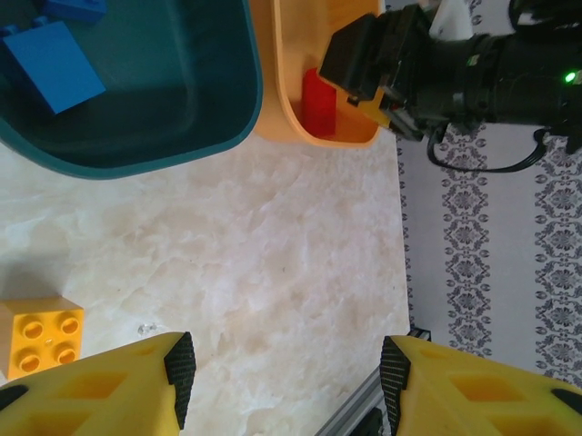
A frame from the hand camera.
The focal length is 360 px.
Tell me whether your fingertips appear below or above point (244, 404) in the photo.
above
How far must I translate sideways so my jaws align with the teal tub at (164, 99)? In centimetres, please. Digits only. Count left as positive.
9.1
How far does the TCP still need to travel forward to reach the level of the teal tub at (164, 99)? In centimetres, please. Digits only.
20.5
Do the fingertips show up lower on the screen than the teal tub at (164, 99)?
yes
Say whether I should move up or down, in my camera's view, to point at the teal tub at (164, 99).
up
